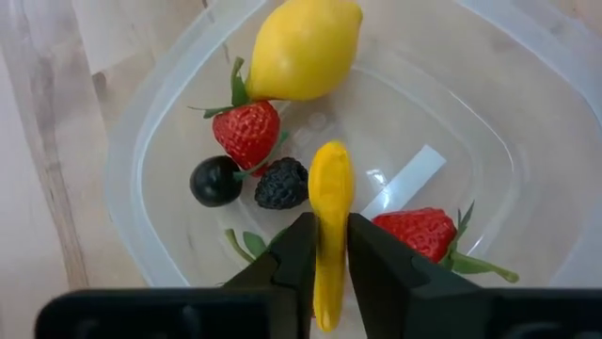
[request] If horizontal pixel positions are counted from the image's right edge, is the tupperware's value larger or smaller than the gripper's?
[reply] Smaller.
[request] Which direction, left or right as seen in the image, should the round dark berry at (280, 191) be nudged to get it closer to the tupperware?
[reply] Right.
